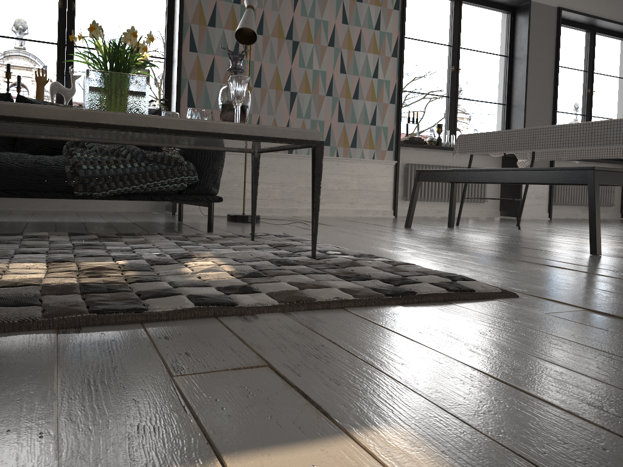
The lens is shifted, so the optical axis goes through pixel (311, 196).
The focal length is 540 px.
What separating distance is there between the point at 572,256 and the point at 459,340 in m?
1.89

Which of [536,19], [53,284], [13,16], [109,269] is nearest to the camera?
[53,284]

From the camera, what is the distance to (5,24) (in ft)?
101

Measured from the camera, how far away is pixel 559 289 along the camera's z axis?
170 centimetres

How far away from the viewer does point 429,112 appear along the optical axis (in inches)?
1728

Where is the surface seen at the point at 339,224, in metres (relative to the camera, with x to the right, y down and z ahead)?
(0.23, 0.22, 4.33)

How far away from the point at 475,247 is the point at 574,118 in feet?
179

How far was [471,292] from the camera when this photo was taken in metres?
1.52

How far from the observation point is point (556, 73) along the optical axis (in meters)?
6.64

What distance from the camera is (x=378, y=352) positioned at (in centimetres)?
97

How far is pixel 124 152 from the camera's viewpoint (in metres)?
2.99

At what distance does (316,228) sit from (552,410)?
1.33m

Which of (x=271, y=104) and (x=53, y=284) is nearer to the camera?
(x=53, y=284)

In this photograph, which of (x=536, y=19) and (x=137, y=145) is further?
(x=536, y=19)

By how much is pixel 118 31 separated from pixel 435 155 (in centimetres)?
3187

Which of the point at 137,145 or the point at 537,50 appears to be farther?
the point at 537,50

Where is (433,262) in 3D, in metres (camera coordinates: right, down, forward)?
(0.50, 0.27, 2.20)

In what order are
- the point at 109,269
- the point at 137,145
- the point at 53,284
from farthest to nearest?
the point at 137,145, the point at 109,269, the point at 53,284

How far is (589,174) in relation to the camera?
2821 millimetres

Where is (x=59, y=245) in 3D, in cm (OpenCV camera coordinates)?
(-100, 20, 214)

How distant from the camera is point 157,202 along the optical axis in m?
4.93

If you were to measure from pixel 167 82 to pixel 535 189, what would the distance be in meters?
4.49

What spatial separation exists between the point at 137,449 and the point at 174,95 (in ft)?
14.4
